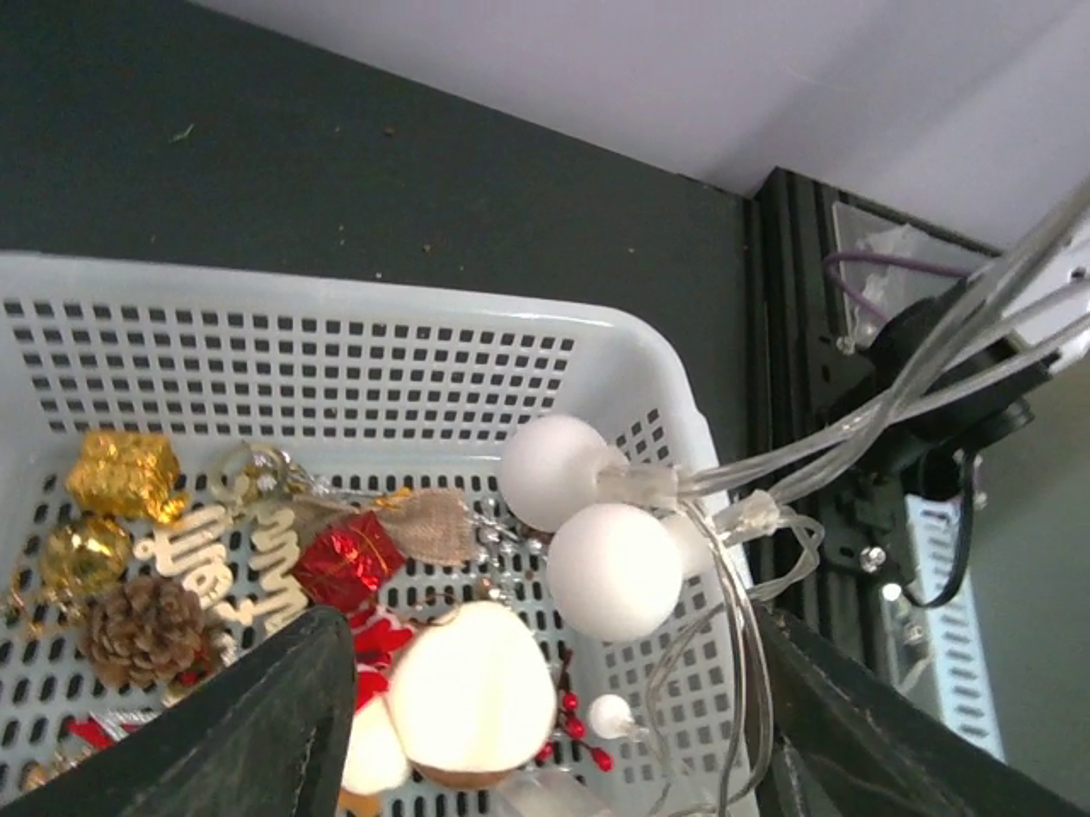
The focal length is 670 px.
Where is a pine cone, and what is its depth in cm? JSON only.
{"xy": [142, 637], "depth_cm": 26.2}
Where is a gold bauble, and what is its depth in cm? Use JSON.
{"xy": [89, 552], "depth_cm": 29.4}
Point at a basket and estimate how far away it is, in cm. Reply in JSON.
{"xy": [392, 387], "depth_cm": 34.1}
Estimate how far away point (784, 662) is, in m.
0.074
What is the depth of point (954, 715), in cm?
39.7
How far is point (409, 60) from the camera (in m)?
0.587
